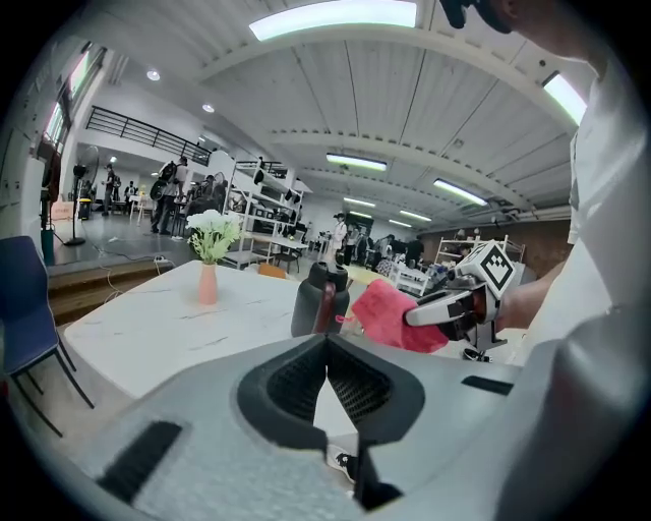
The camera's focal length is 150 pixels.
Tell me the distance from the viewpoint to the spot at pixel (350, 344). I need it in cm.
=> 9 centimeters.
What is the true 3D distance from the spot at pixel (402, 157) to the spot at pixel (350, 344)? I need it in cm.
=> 319 centimeters.
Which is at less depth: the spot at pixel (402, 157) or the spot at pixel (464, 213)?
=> The spot at pixel (402, 157).
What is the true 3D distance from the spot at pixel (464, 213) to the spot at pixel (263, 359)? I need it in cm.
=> 602 centimeters.
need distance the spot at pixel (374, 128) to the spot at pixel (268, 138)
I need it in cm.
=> 226 centimeters.
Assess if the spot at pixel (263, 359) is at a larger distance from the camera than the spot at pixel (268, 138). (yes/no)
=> No.
